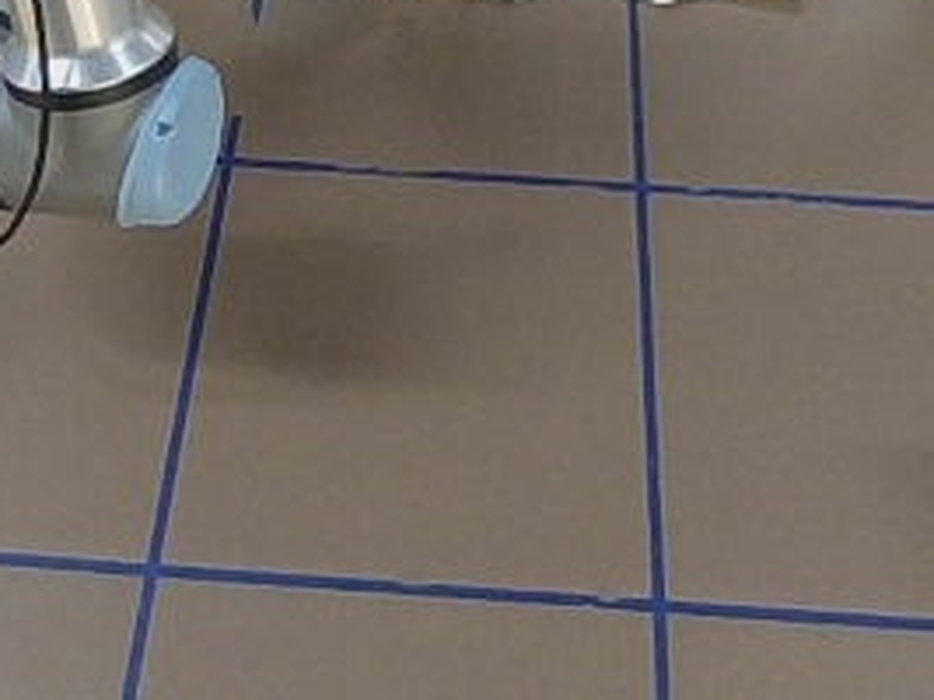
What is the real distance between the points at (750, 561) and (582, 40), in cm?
56.4
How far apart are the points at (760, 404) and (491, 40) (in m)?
0.47
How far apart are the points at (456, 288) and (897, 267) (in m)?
0.41
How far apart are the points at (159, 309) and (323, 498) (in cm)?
23.5
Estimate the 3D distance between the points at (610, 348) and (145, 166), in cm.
48.3
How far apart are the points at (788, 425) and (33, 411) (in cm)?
64.0
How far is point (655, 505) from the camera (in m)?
1.05
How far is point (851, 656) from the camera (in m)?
0.98
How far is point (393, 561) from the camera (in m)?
1.02
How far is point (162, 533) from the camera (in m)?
1.04
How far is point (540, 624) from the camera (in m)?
1.00
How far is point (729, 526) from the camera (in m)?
1.04
